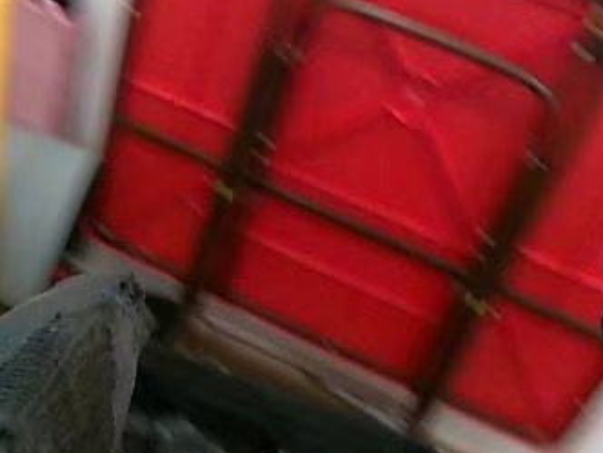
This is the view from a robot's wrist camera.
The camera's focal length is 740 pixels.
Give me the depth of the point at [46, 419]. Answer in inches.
Roughly 2.8 in.
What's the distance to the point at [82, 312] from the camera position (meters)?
About 0.081 m.
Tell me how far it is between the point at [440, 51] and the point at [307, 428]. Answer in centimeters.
Approximately 48.4 cm.
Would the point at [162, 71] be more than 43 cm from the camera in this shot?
Yep
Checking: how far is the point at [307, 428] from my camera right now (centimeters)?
I'd say 87.4 cm.
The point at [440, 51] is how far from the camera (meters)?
Roughly 0.914 m.
